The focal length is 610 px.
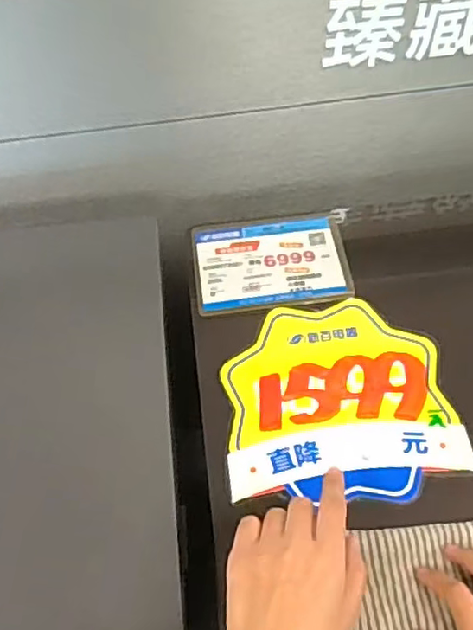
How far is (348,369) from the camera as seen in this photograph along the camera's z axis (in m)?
0.557

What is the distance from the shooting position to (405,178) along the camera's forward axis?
2.692 feet

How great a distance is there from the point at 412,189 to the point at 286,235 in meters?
0.283

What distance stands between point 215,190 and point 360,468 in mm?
426

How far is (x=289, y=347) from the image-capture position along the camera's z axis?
0.571 m

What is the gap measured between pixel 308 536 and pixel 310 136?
1.627ft

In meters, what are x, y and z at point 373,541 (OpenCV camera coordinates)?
(0.108, 0.177, 0.470)

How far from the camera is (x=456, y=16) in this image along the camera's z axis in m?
0.632

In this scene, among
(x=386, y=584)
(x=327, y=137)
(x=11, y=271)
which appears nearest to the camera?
(x=386, y=584)

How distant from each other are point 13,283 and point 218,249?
1.193ft

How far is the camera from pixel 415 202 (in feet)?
2.813

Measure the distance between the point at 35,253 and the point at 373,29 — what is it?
0.511m

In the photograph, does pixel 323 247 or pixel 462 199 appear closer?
pixel 323 247

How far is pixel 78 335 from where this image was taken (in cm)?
91.4

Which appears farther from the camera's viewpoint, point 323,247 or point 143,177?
point 143,177

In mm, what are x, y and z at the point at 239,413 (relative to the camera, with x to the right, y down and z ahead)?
(3, 88, 537)

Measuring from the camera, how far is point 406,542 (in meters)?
0.469

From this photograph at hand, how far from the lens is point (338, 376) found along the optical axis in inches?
21.79

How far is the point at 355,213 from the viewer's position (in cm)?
84.5

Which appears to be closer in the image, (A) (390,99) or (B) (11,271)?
(A) (390,99)

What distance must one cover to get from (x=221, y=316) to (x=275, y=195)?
283 mm

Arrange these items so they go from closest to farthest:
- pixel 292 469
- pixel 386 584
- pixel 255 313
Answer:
pixel 386 584, pixel 292 469, pixel 255 313

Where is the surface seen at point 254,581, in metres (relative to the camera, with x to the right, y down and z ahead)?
(0.012, 0.169, 0.378)
